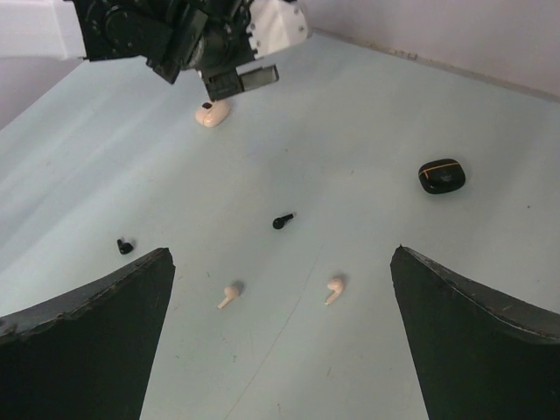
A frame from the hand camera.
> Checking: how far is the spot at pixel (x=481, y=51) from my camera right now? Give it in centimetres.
55.0
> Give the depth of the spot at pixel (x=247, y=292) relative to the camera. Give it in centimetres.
45.7
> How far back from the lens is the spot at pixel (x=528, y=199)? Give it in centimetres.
45.1
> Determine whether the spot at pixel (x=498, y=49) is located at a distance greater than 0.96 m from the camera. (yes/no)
no
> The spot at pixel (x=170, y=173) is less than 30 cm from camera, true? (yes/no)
no
